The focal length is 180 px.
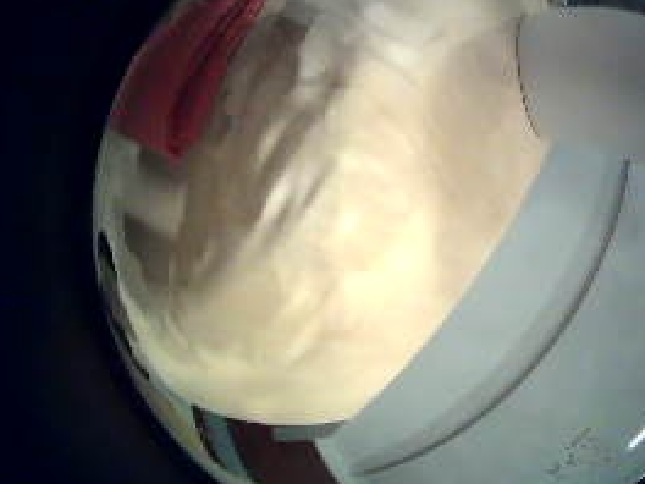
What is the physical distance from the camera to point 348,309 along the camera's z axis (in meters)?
0.142

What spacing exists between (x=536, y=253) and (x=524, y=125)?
21.15 inches

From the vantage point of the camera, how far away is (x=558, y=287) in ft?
0.718

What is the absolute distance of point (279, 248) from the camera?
11.0 centimetres

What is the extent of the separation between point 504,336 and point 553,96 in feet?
2.175

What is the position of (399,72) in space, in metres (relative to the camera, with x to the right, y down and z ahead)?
(0.029, -0.091, 0.069)

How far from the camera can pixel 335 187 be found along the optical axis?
98 mm

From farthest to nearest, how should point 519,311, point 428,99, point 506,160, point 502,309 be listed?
point 502,309 → point 519,311 → point 506,160 → point 428,99

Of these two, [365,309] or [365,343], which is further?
[365,343]

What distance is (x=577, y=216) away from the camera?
0.552 feet

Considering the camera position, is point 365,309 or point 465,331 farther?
point 465,331

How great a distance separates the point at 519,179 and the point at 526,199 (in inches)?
21.39

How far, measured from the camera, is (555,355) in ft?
0.580

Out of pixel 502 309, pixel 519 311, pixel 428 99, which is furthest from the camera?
pixel 502 309

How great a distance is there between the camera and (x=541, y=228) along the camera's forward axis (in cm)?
29.2

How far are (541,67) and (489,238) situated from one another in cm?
18.8

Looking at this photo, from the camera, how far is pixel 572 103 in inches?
0.71

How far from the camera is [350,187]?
0.324 ft

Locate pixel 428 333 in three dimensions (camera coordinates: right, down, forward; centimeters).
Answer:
(12.0, 12.3, 19.7)

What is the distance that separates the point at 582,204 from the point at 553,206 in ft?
0.368

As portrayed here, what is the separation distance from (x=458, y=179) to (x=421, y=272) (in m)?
0.085

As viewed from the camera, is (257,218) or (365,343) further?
(365,343)

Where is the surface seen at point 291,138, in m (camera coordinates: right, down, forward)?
(-0.018, -0.047, 0.084)
